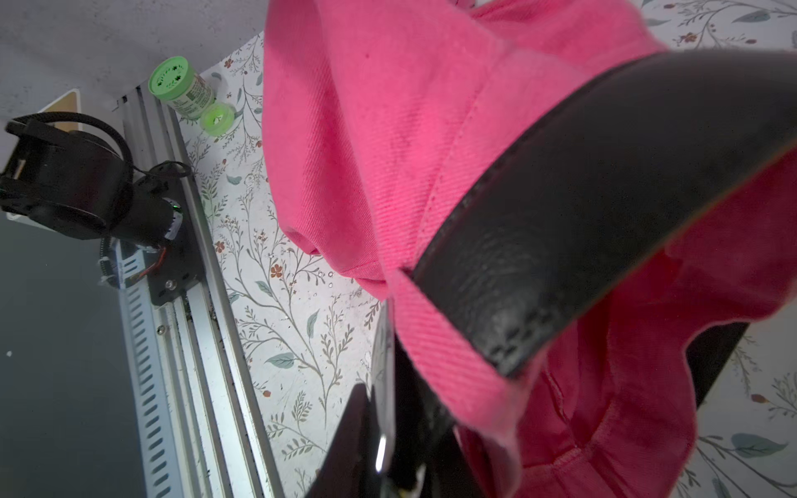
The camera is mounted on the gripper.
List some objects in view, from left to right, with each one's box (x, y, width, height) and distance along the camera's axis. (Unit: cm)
green round cap: [148, 56, 47, 44], 40.9 cm
green-lidded plastic container: [148, 56, 67, 64], 40.4 cm
green round cap: [199, 101, 36, 36], 43.0 cm

